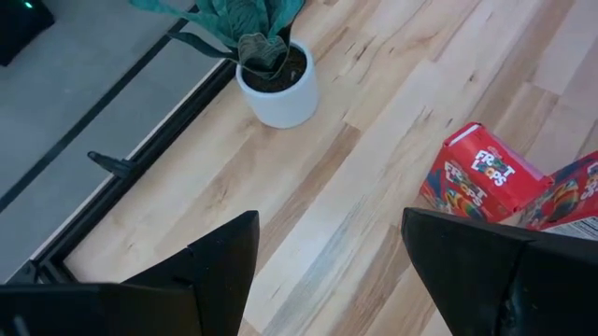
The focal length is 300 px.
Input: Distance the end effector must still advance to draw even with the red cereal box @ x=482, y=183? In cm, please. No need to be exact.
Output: 13 cm
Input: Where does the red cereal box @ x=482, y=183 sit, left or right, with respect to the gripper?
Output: Right
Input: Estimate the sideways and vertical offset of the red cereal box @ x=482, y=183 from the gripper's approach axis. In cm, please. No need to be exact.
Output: Right: 13 cm and down: 4 cm
